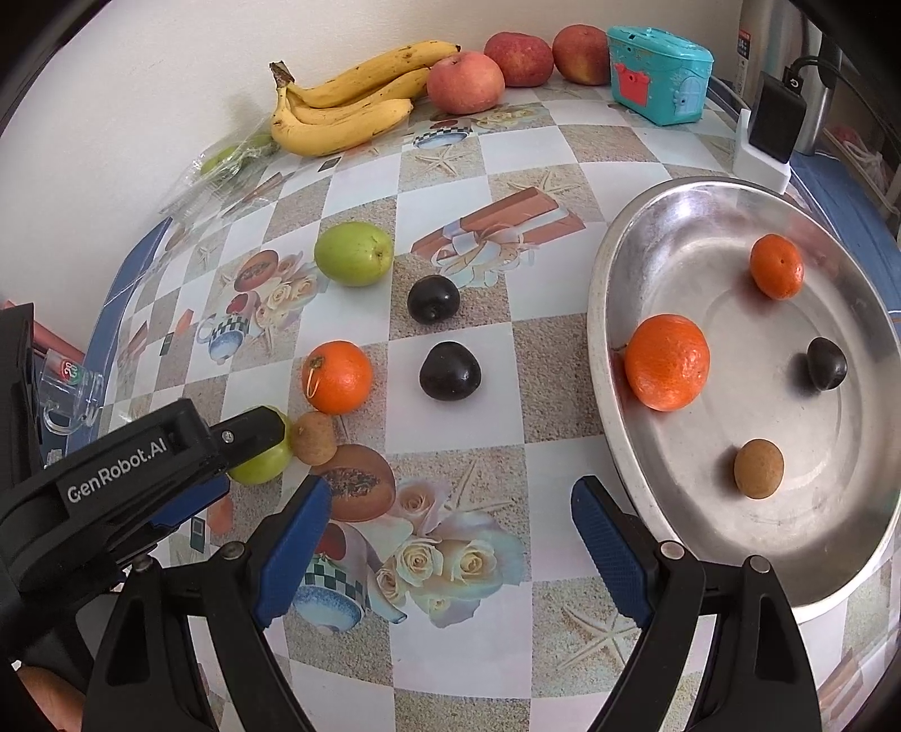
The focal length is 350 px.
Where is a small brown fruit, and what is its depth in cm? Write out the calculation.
Location: (314, 446)
Edges: (307, 412), (318, 465)
Apparent size = √((318 - 307)² + (465 - 412)²) = 54 px
True size ≈ 2.6 cm
Distance from the camera = focal length · true size / apparent size = 350 · 2.6 / 54 = 16.9 cm
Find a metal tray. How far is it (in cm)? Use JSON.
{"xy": [677, 248], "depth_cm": 14.8}
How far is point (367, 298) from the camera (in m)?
0.20
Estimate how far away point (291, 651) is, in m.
0.14
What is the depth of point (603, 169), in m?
0.19
